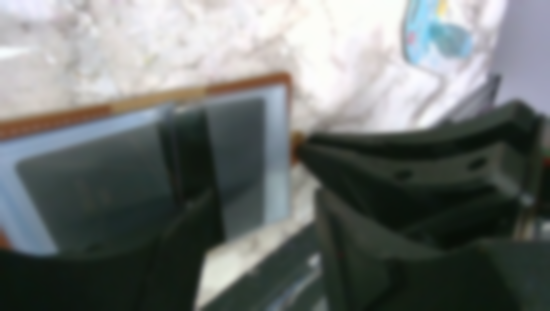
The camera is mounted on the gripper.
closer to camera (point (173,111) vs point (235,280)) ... point (173,111)
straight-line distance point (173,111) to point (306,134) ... 10.7 centimetres
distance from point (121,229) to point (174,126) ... 5.3 centimetres
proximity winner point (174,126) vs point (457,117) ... point (174,126)
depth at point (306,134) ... 21.0 centimetres
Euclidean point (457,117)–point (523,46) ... 18.7 centimetres
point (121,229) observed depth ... 12.7 centimetres
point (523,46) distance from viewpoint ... 48.9 centimetres
